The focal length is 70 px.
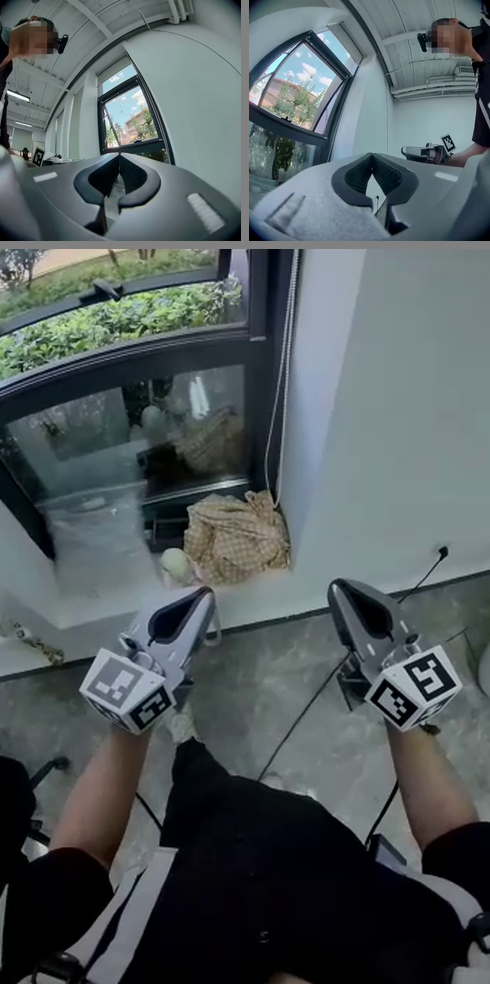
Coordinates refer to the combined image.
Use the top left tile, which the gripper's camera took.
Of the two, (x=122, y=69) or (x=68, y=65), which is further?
(x=68, y=65)

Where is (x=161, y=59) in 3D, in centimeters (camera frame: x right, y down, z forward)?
(32.2, -47.4, 40.7)

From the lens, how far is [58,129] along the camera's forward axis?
6.734 ft

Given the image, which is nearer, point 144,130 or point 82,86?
point 144,130

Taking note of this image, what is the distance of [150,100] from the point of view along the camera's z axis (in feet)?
2.103

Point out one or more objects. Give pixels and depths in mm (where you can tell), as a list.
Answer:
- roller blind (115, 70): 1026 mm
- window (130, 117)

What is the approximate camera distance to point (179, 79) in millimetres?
321

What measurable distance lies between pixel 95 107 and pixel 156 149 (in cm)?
93.5

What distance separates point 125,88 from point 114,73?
391 millimetres

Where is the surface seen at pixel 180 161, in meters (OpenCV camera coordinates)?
(0.280, 0.195, 0.248)

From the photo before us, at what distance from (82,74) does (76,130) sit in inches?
48.63

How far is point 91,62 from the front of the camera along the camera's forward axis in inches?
45.69

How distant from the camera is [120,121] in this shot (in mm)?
975

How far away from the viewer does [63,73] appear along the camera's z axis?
127.4 cm

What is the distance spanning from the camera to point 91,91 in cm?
103.9

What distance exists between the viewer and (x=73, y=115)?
134.3 centimetres

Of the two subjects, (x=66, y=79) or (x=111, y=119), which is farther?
(x=66, y=79)

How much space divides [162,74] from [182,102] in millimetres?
237
